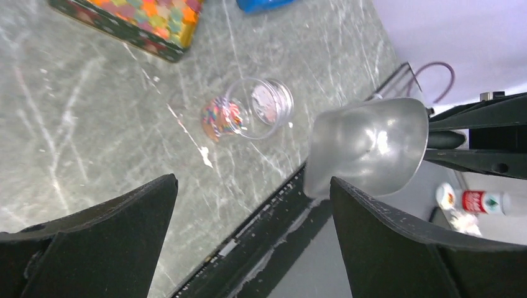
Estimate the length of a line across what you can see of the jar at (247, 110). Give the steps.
Real size ~ 10.6 cm
Opposite edges: (246, 77), (248, 138)
Apparent size = sqrt((248 - 246)**2 + (138 - 77)**2) = 61 px
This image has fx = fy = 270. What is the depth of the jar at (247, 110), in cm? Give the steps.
Depth = focal length * real size / apparent size = 270 * 10.6 / 61 = 46.9 cm
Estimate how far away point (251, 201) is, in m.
0.449
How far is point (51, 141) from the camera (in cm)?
31.6
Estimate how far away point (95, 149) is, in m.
0.338
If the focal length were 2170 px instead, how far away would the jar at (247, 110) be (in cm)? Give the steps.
Depth = focal length * real size / apparent size = 2170 * 10.6 / 61 = 377.1 cm
